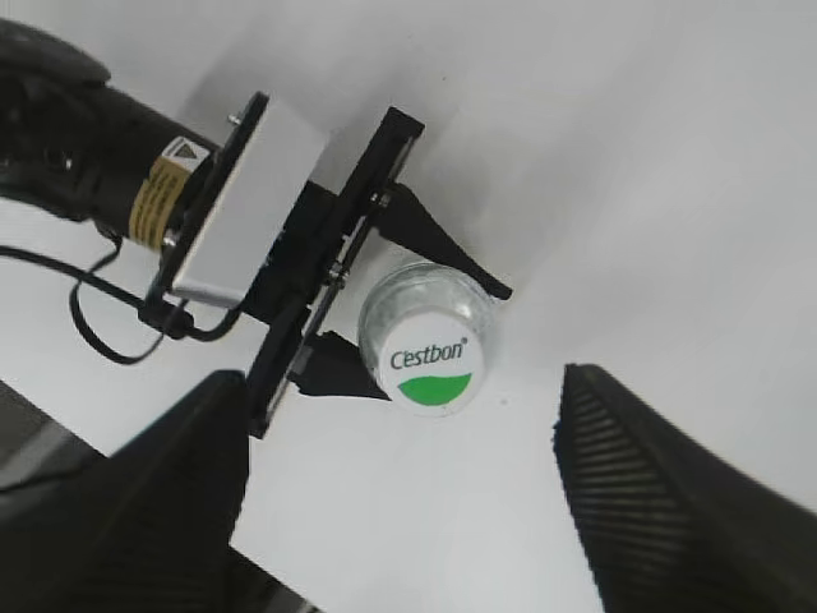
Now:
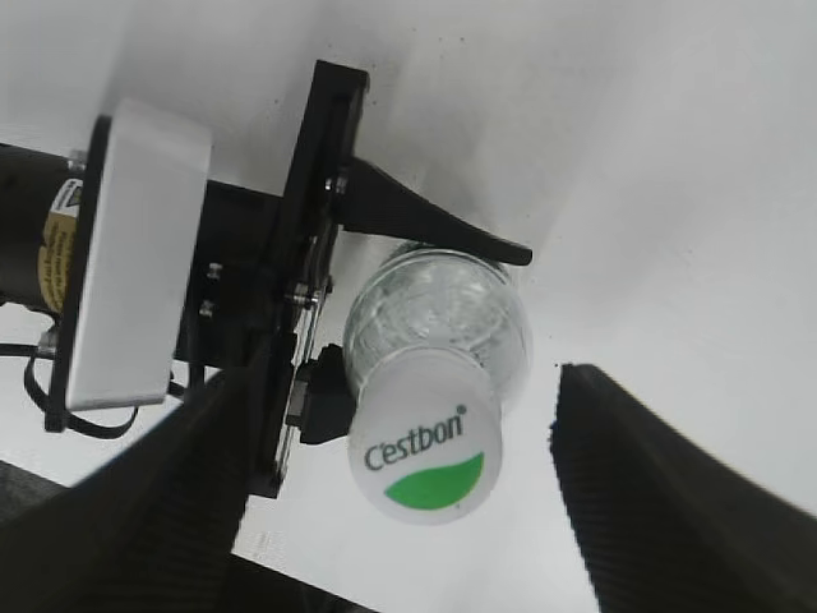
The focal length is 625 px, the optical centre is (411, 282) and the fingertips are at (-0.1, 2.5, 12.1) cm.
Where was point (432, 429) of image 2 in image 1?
[442, 349]
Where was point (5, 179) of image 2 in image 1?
[129, 121]
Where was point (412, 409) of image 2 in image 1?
[431, 332]
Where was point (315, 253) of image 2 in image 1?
[350, 245]
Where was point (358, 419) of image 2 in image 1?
[390, 332]
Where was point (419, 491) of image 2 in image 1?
[421, 390]
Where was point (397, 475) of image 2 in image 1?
[410, 376]
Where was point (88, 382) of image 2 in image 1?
[197, 272]
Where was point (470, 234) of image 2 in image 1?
[468, 261]
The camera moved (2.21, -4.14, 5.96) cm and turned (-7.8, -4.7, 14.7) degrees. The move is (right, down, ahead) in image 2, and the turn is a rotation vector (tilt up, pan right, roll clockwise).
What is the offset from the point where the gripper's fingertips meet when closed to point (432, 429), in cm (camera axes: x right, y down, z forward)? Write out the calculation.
In image 1: (442, 349)
Lens distortion: small
Without the rotation = (442, 349) rotated by (7.8, 4.7, -14.7) degrees = (498, 248)
Parallax in y = 248 - 429 = -181 px
Pixels from centre = 248 - 282 = -34 px
Depth = (focal length · move down - pixels from centre · move ahead) / parallax = (625 · (-4.14) - (-34) · 5.96) / (-181) = (-2587.5 - (-202.64)) / (-181) = -2384.86 / (-181) = 13.2 cm
Right of the camera = (x - centre x) · depth / focal length = (432 - 411) · 13.2 / 625 = 0.4 cm
Down from the camera = (y - centre y) · depth / focal length = (429 - 282) · 13.2 / 625 = 3.1 cm
From the fingertips = (right, down, depth) - fingertips = (0.4, 3.1, 13.2) - (-0.1, 2.5, 12.1) = (0.5, 0.6, 1.1) cm
Between the fingers? maybe
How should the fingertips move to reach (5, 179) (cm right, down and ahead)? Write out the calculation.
In image 1: (129, 121)
Lens distortion: small
Without the rotation = (129, 121) rotated by (7.8, 4.7, -14.7) degrees = (137, 107)
Parallax in x = 137 - 5 = 132 px
Pixels from centre = 137 - 411 = -274 px
Depth = (focal length · move right - pixels from centre · move ahead) / parallax = (625 · 2.21 - (-274) · 5.96) / 132 = (1381.25 - (-1633.04)) / 132 = 3014.29 / 132 = 22.8 cm
Right of the camera ≈ -14.6 cm
Down from the camera ≈ -3.7 cm
From the fingertips = (right, down, depth) - fingertips = (-14.6, -3.7, 22.8) - (-0.1, 2.5, 12.1) = (-14.5, -6.2, 10.7) cm
Between the fingers? no
